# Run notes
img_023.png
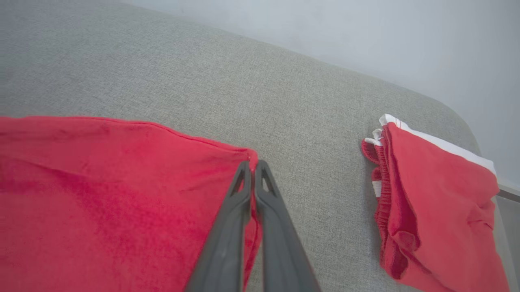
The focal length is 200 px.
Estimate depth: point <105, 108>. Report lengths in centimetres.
~19.8 centimeters
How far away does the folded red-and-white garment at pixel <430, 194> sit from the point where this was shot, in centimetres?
~15.9 centimeters
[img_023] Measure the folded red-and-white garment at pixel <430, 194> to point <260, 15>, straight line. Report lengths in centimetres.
~42.7 centimeters
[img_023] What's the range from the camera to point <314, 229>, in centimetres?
~17.7 centimeters
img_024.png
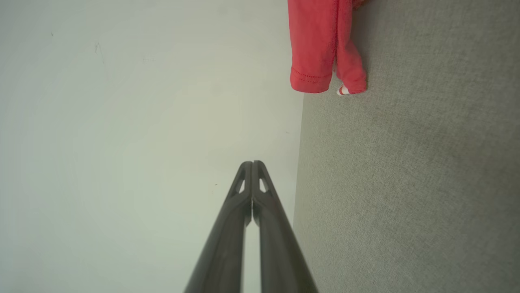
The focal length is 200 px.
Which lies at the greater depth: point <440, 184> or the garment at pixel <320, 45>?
the garment at pixel <320, 45>
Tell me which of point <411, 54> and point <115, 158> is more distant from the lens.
point <115, 158>
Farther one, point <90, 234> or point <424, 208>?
point <90, 234>
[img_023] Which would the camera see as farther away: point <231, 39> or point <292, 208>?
point <231, 39>
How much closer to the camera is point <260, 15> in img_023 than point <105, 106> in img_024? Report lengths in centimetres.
13.3 centimeters
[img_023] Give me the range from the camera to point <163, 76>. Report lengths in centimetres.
~23.0 centimeters
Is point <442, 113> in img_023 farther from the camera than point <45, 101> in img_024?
no
